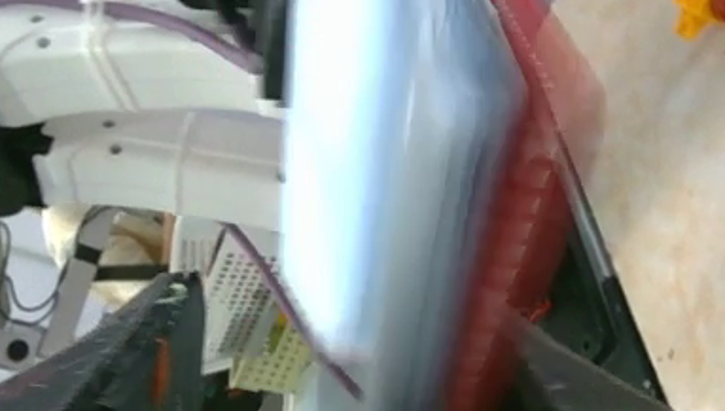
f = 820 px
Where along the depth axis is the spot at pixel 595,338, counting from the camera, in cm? Roughly 47.7 cm from the viewpoint.
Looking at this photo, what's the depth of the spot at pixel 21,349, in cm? I'd estimate 84.2 cm.
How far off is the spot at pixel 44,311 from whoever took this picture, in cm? I'd estimate 85.9 cm.
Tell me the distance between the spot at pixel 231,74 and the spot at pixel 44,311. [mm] Roughly 552 mm in a straight line.
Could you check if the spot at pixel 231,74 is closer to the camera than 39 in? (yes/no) Yes.
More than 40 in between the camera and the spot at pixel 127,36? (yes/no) No.
